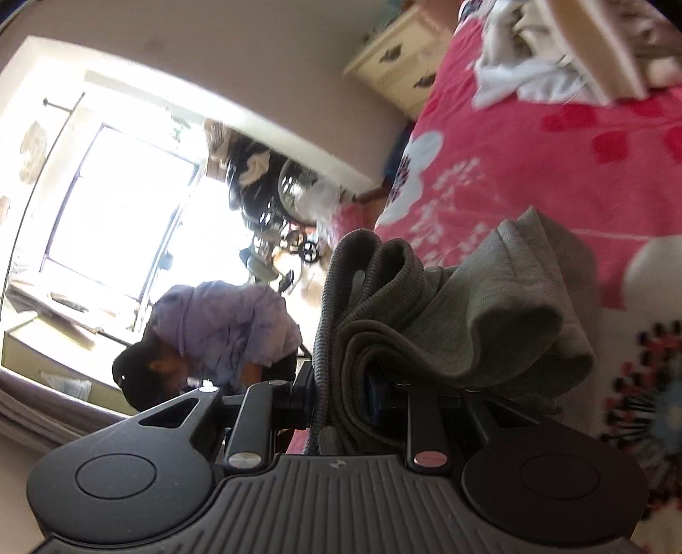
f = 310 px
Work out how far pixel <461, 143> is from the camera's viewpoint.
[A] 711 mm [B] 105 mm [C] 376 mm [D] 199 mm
C
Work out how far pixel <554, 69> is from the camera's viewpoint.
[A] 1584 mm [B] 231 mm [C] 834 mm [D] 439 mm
B
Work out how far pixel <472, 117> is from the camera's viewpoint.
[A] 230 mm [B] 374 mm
B
